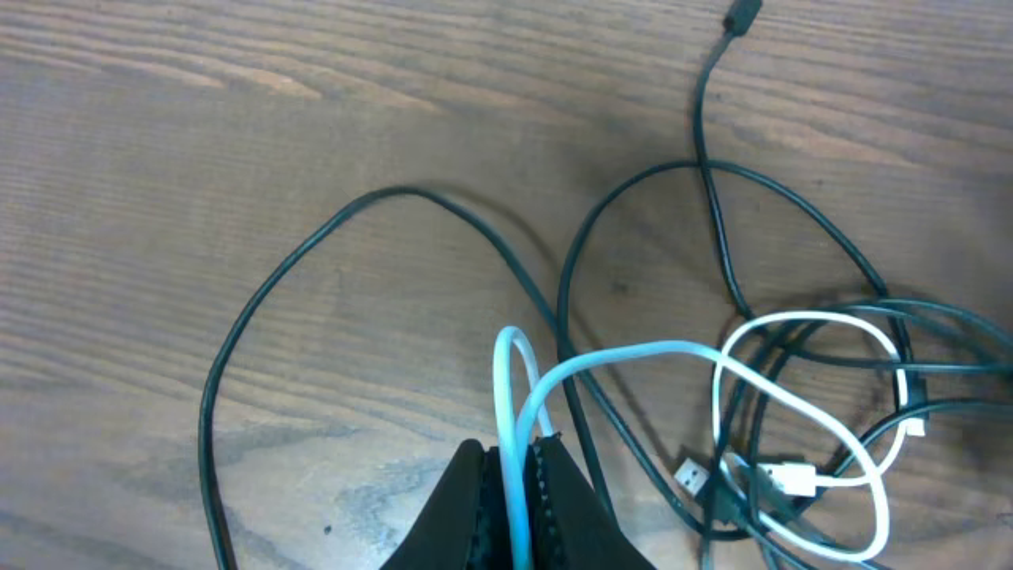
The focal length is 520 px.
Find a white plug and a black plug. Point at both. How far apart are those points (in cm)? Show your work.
White plug: at (793, 475), depth ≈ 23.7 cm
Black plug: at (736, 22), depth ≈ 30.7 cm
Offset in the image plane ≈ 24.7 cm
Depth offset = 30.7 − 23.7 = 7.0 cm
Straight-line distance = √(offset in the image plane² + depth offset²) = √(24.7² + 7.0²) = 25.7 cm
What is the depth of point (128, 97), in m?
0.30
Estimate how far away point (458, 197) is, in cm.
28.3
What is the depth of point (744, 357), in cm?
25.7
